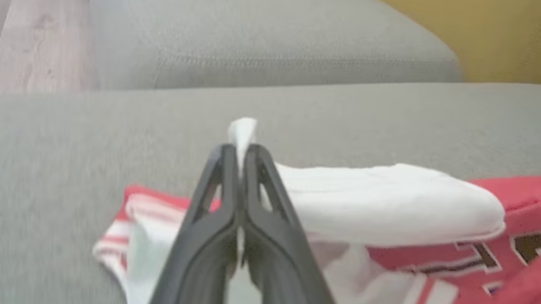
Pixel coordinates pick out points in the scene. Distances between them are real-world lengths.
Please estimate how far point (459, 12) lies from point (487, 276). Answer in a sentence. Point (487, 276) lies at a distance from point (459, 12) of about 69.1 cm.
Farther one, point (39, 266) or point (154, 0)? Answer in a sentence. Looking at point (39, 266) and point (154, 0), the one further back is point (154, 0).
From where this photo was taken, how far away is point (307, 71)? Answer in a sentence. Point (307, 71) appears at a camera distance of 58.0 cm.
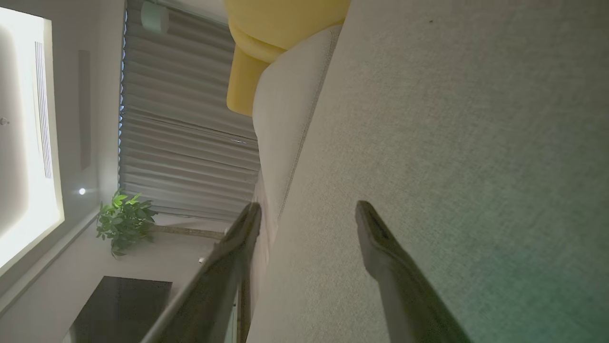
Please estimate how far point (226, 192) lies from point (173, 199). Answer in a sentence. Point (173, 199) lies at a distance from point (226, 192) of about 83.2 cm.
Farther one, point (517, 184) or point (343, 318)? Answer in a sentence. Looking at point (517, 184) and point (343, 318), the one further back is point (343, 318).
From where this photo was taken, how far away is point (557, 186)? Answer in a sentence. Point (557, 186) appears at a camera distance of 8.1 cm.
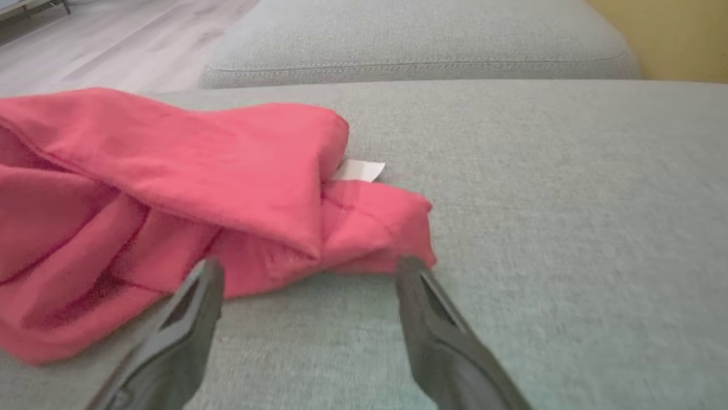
Please estimate how far point (216, 124) lies from point (342, 80). Answer in a sentence. Point (342, 80) lies at a distance from point (216, 124) of about 34.7 cm.
Farther one, point (389, 68) or point (92, 278)? Answer in a sentence. Looking at point (389, 68) and point (92, 278), the one further back is point (389, 68).
From where this photo was taken, how far away is point (636, 315)? Answer in a sentence. Point (636, 315) appears at a camera distance of 16.1 cm.
